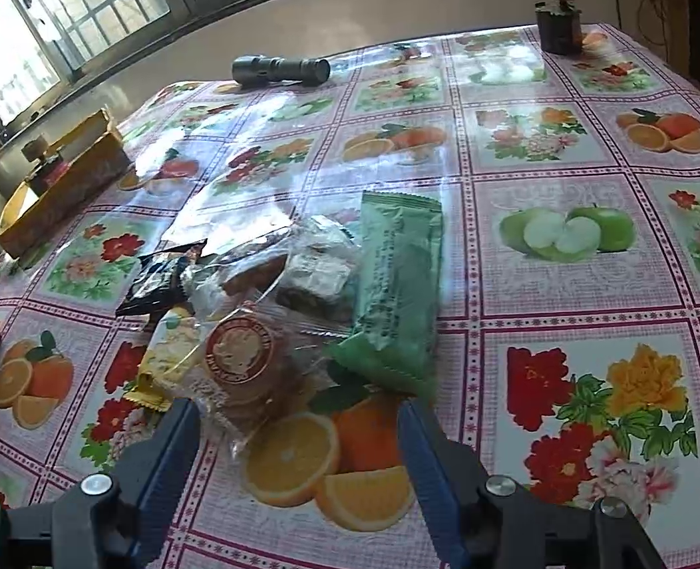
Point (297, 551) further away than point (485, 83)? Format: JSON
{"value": false}
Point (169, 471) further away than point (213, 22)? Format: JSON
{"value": false}
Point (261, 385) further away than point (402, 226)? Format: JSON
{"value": false}
